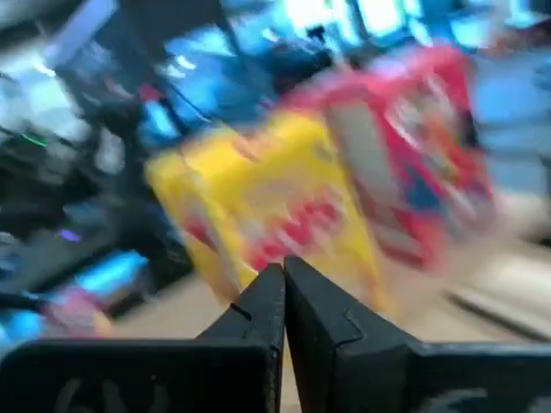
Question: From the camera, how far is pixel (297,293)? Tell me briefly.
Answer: Around 0.083 m.

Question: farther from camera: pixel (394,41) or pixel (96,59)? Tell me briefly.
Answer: I'd go with pixel (394,41).

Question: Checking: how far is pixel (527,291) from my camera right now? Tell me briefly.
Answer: I'd say 0.405 m.

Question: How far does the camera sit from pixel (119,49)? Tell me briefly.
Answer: Roughly 1.163 m from the viewpoint.

